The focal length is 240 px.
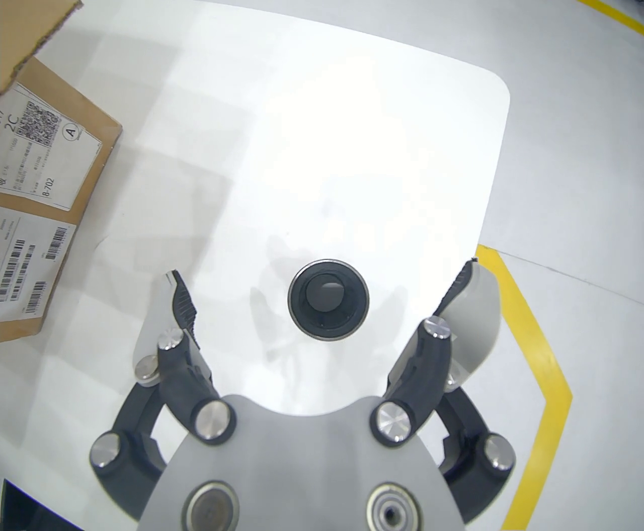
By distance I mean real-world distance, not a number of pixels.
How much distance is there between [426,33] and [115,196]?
1289 mm

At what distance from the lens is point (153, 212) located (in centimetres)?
23.4

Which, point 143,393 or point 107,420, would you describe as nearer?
point 143,393

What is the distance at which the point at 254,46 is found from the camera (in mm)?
244

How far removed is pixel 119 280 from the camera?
229 mm

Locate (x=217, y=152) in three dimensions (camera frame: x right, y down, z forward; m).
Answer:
(-0.096, -0.102, 0.237)

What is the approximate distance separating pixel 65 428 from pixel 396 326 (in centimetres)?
34.8

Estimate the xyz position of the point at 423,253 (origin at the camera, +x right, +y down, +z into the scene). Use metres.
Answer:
(0.102, -0.001, 0.222)

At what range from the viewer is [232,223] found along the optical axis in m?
0.231

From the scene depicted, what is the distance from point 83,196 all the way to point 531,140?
1.323 m

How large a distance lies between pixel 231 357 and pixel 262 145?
20.6 centimetres

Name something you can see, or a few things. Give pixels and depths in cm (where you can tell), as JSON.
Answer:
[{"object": "round black ring", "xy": [329, 301]}, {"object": "white table", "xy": [351, 126], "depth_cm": 23.4}]

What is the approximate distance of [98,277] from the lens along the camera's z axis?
0.230 m

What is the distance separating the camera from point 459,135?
0.754ft

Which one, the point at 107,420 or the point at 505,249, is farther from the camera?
the point at 505,249

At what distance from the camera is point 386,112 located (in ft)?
0.768

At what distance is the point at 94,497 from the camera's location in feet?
0.690

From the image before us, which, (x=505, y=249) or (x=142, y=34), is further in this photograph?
(x=505, y=249)
